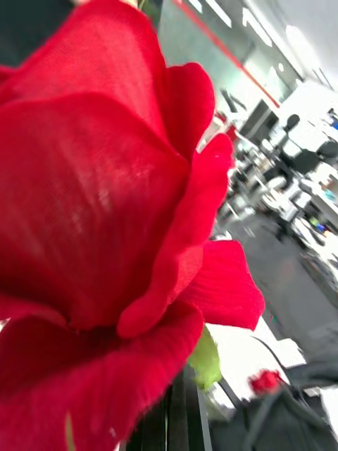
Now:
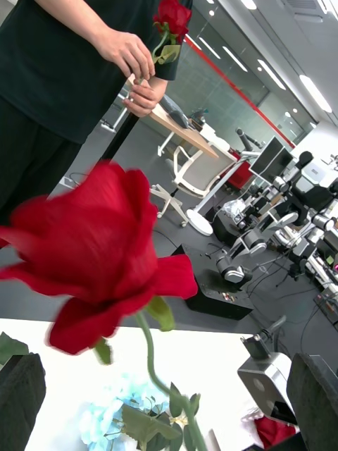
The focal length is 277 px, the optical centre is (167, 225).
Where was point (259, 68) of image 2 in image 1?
[244, 23]
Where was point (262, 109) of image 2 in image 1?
[247, 66]
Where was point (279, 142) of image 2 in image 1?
[266, 104]
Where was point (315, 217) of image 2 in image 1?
[302, 180]
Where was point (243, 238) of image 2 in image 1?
[231, 204]
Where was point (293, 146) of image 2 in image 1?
[279, 106]
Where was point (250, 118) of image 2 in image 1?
[234, 77]
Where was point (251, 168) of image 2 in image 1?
[237, 132]
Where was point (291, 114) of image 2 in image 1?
[276, 71]
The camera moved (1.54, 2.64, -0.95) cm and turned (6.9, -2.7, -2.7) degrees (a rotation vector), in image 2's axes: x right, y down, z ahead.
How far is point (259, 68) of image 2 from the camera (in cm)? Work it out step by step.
Match in image 1: (244, 23)
Lens distortion: too large to triangulate
Depth by eye: about 589.8 cm
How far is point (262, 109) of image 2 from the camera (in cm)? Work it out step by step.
Match in image 1: (247, 66)
Lens distortion: small
Corrected for the turn = (247, 66) rotated by (-6.9, 2.7, 2.7) degrees = (263, 110)
Disparity in x = 263 - 262 = 1 px, too small to triangulate
Depth by eye: about 627.7 cm
